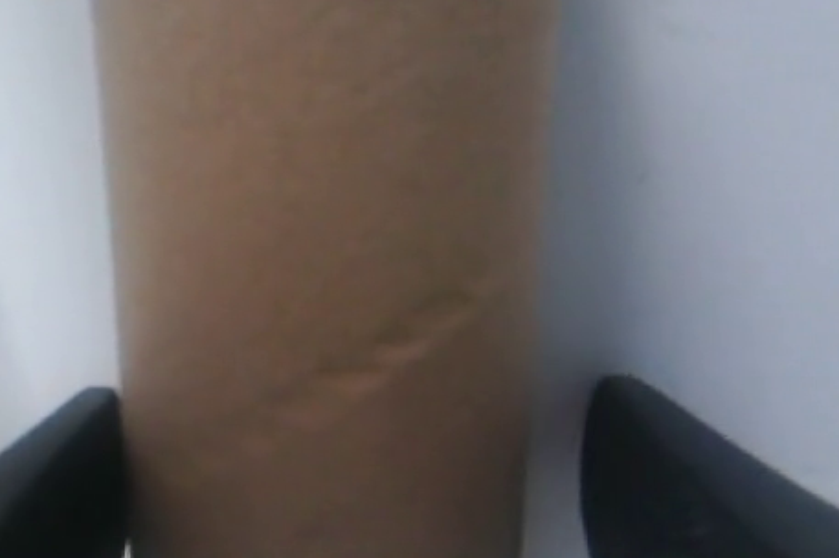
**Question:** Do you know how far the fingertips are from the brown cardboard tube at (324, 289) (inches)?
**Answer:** 1.6 inches.

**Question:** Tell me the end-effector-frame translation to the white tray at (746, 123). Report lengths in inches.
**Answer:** Right by 1.9 inches; up by 1.8 inches; forward by 0.5 inches.

